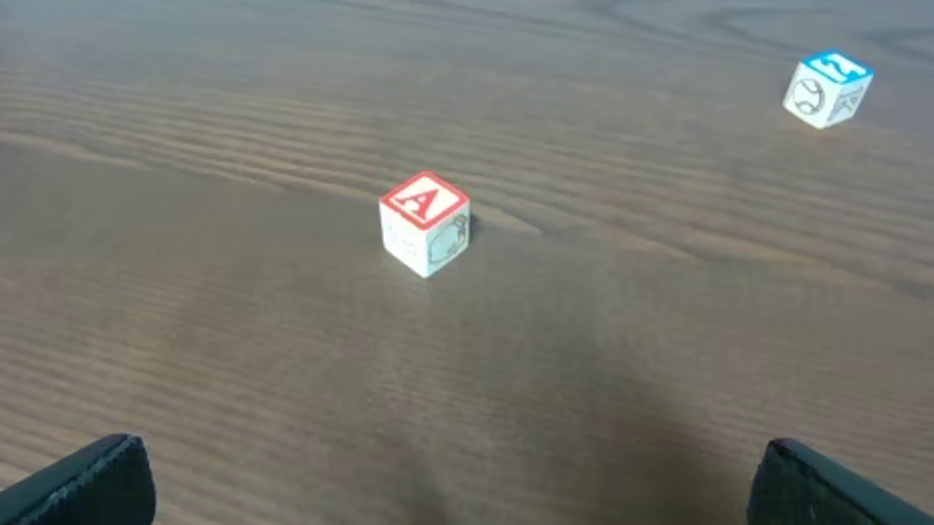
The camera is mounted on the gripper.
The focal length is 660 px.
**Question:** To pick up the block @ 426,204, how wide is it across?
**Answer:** ~4.2cm.

